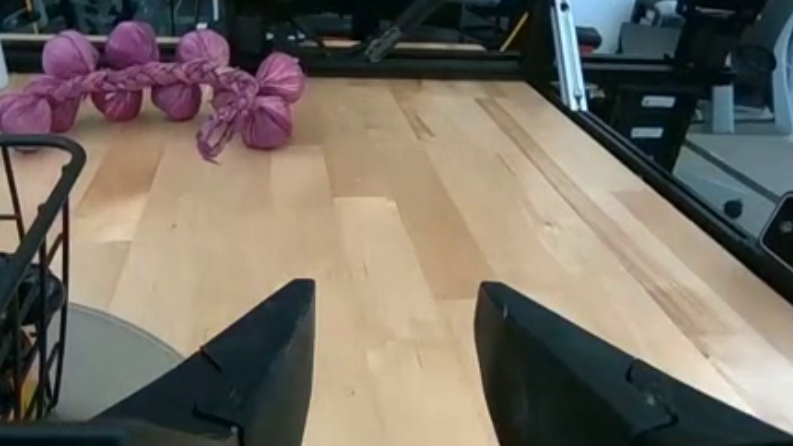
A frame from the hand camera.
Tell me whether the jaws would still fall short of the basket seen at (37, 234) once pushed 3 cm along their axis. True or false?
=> true
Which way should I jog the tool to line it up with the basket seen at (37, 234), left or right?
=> left
